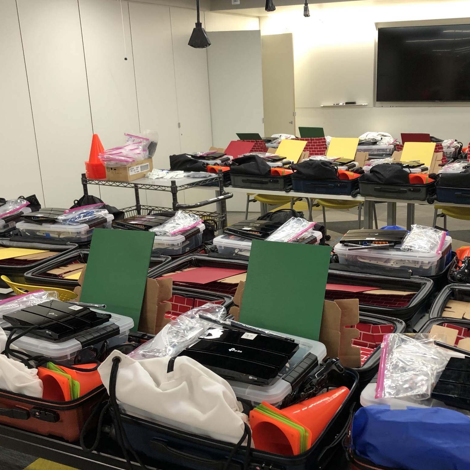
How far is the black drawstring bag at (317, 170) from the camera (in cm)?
367.2
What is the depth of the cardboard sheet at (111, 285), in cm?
153.8
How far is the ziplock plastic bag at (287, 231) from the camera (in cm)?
227.7
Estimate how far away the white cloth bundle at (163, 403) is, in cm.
96.9
